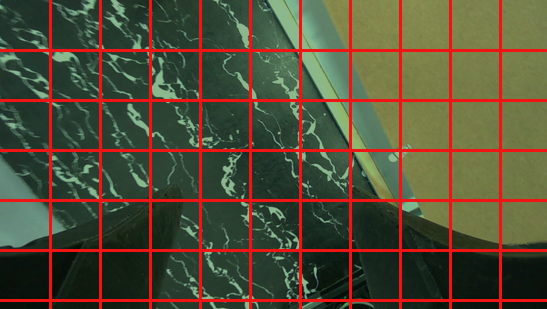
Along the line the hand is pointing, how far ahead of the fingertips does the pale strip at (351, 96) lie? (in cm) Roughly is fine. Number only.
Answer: 19
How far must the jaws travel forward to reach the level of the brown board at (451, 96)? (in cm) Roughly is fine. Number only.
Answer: 9
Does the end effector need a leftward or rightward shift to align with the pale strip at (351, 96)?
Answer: right
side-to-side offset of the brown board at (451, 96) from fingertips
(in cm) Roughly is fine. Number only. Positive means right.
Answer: 15
